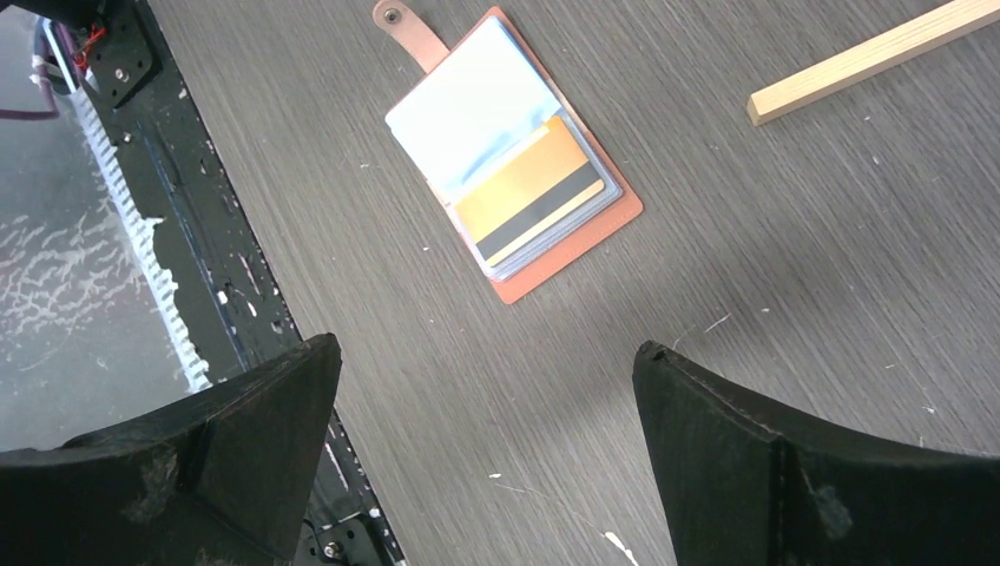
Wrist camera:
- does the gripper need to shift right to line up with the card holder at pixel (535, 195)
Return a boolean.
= true
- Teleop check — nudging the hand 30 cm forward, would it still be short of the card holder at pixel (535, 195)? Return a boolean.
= false
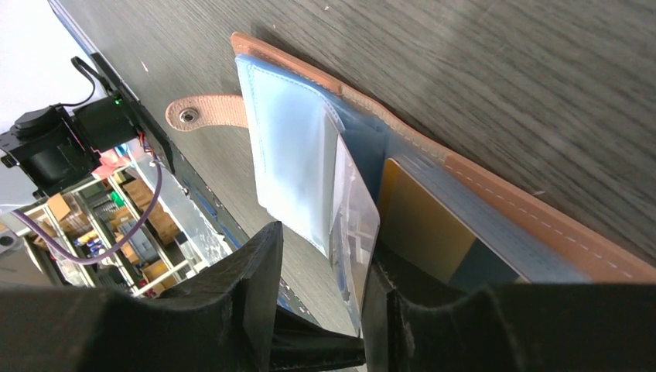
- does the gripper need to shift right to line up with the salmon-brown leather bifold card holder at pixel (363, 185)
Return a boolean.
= true
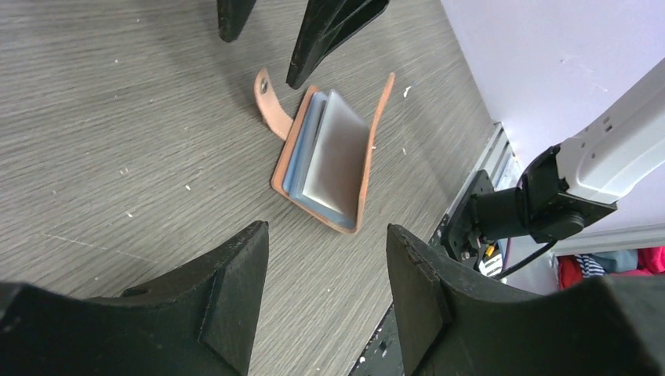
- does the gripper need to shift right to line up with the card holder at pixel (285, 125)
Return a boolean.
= false
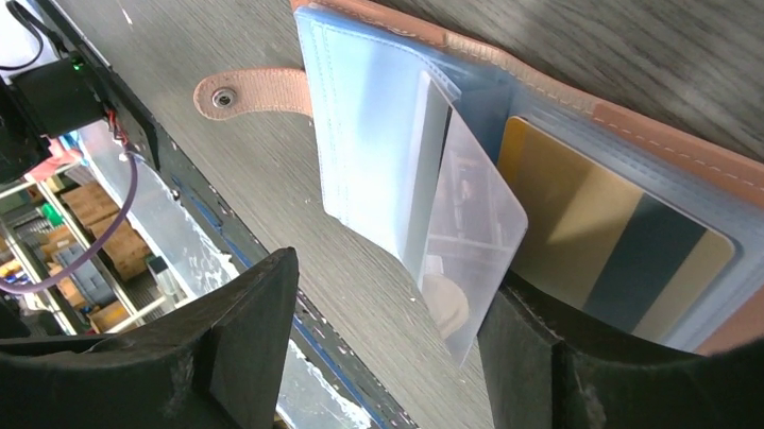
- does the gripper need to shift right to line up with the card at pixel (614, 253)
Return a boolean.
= true
